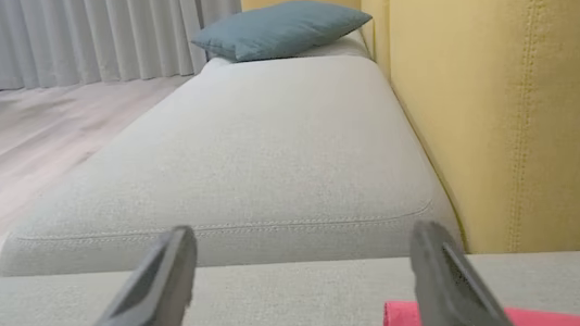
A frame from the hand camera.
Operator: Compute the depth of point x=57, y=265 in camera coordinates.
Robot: The z-distance from the camera to point x=57, y=265 is 61.2 centimetres.
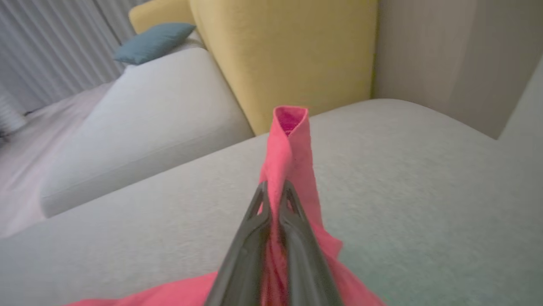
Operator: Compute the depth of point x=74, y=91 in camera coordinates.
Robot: The z-distance from the camera to point x=74, y=91 is 301.9 centimetres.
